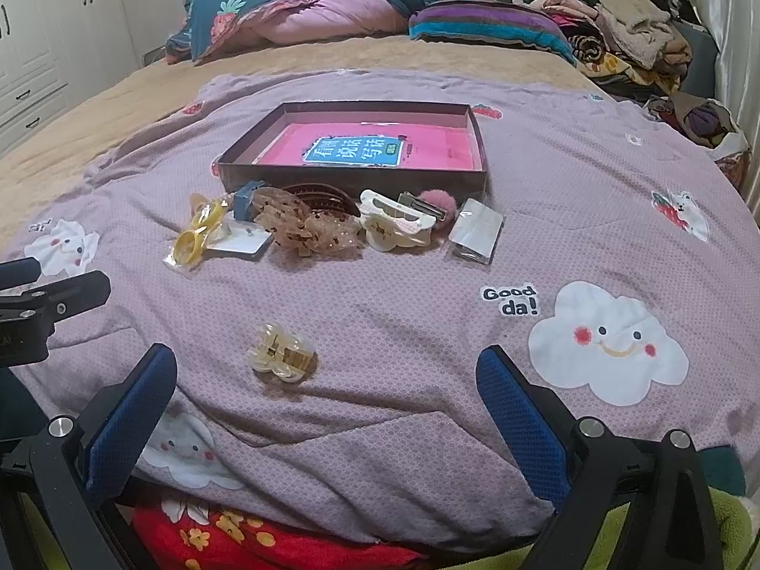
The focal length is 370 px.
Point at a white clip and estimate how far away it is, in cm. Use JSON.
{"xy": [392, 222], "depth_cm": 31.3}
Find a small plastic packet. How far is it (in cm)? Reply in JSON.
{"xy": [475, 227], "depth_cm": 31.4}
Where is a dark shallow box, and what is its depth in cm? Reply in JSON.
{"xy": [473, 180], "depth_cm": 34.4}
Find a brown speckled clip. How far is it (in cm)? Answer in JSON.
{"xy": [305, 225], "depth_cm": 32.5}
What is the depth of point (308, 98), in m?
0.670
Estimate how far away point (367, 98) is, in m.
0.642
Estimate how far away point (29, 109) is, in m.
1.647
